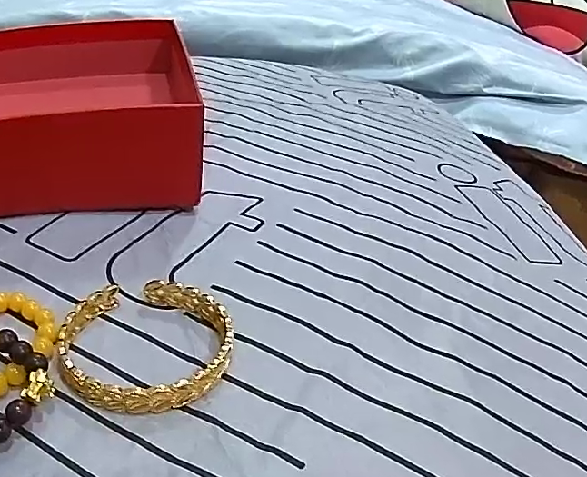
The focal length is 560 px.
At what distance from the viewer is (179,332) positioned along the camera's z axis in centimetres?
19.2

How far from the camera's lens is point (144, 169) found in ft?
0.797

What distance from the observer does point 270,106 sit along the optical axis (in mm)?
405

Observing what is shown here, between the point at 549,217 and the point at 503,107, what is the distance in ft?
1.154

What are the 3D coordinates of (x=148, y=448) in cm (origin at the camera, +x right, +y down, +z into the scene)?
(-4.1, 6.0, 14.9)

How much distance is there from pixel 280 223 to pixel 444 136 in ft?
0.697

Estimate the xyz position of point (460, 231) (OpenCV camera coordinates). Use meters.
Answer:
(0.086, -0.007, 0.284)

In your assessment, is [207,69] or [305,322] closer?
[305,322]

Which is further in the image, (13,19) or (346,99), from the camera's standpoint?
(13,19)

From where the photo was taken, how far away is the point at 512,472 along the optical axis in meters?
0.161

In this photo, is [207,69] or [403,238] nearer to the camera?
[403,238]

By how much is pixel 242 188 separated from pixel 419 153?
13.9 centimetres

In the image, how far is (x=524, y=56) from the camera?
2.489 feet

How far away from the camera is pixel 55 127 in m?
0.220

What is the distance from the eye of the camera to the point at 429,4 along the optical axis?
104.0 centimetres

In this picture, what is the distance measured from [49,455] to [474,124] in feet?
1.986

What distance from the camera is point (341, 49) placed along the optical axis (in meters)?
0.608

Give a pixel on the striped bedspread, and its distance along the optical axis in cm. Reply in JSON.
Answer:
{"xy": [243, 410], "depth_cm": 16.7}
